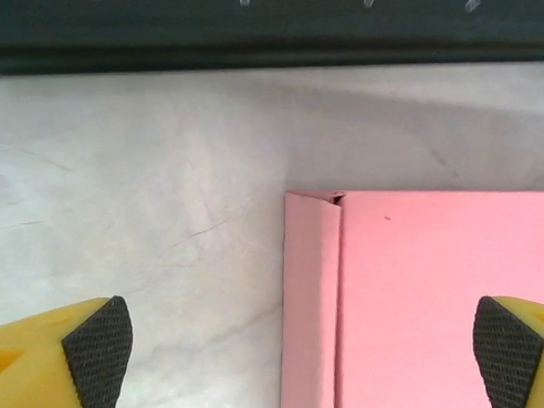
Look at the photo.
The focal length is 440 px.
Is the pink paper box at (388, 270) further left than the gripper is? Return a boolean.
false

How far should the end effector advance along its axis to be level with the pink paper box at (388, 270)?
1.4 in

